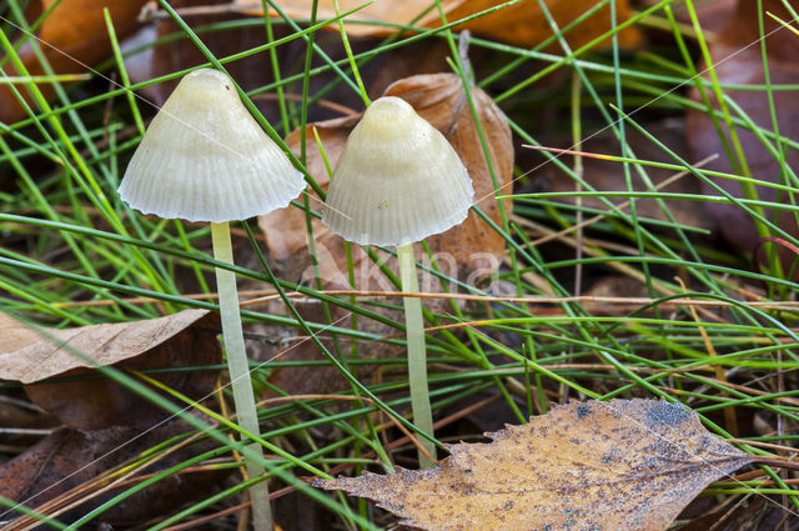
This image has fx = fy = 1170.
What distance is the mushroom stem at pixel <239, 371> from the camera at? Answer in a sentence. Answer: From the viewpoint of this photo, the mushroom stem at pixel <239, 371> is 12.0 cm away.
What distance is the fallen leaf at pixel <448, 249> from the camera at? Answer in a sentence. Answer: From the viewpoint of this photo, the fallen leaf at pixel <448, 249> is 15.3 cm away.
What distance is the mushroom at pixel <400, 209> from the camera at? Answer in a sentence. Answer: From the viewpoint of this photo, the mushroom at pixel <400, 209> is 11.5 cm away.
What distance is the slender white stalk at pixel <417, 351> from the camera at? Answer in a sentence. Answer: From the viewpoint of this photo, the slender white stalk at pixel <417, 351> is 12.5 cm away.
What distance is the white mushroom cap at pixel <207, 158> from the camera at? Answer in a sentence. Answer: From the viewpoint of this photo, the white mushroom cap at pixel <207, 158> is 11.0 cm away.
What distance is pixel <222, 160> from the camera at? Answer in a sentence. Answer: From the viewpoint of this photo, pixel <222, 160> is 11.0 cm away.
